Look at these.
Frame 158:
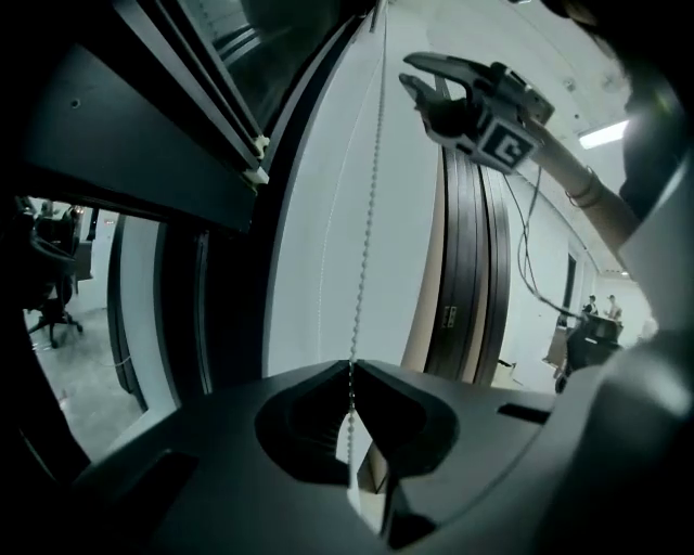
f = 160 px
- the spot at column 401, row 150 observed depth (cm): 24.8
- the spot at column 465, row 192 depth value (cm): 44.1
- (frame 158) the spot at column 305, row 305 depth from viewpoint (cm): 25.5
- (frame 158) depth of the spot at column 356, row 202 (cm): 25.0
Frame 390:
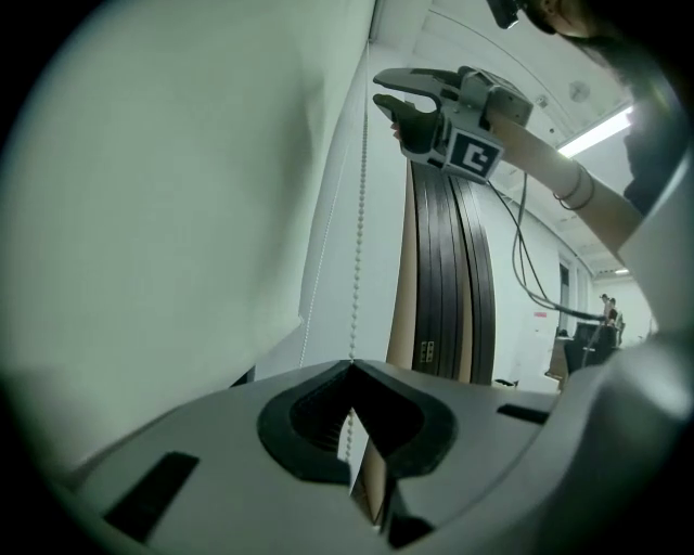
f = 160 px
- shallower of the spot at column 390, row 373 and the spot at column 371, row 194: spot at column 390, row 373
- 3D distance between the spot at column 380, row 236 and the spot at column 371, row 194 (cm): 9.6
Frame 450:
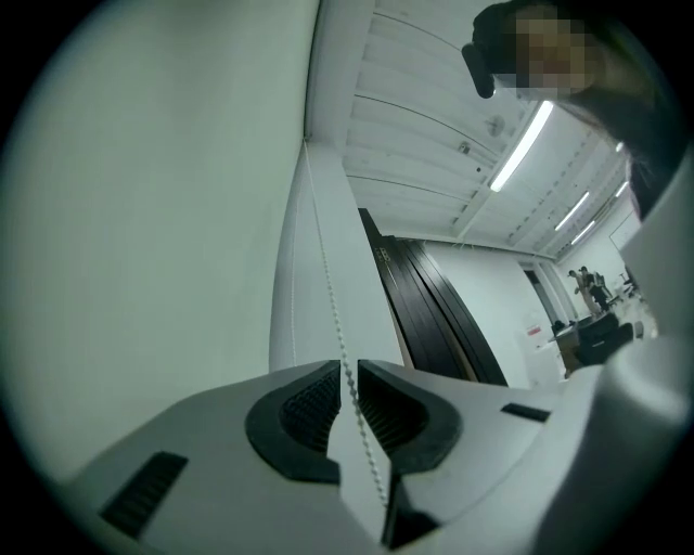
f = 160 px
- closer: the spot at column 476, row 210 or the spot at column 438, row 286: spot at column 438, row 286
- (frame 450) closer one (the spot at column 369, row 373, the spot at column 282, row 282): spot at column 369, row 373
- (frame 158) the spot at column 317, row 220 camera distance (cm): 24.4
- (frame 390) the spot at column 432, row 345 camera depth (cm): 38.3
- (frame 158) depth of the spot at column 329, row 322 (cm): 26.5
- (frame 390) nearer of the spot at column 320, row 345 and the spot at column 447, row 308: spot at column 320, row 345
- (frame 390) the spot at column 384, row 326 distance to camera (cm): 30.2
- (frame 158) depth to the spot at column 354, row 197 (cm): 24.8
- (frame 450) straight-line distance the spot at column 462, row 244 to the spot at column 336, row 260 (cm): 297.2
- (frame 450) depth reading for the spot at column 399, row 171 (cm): 151.3
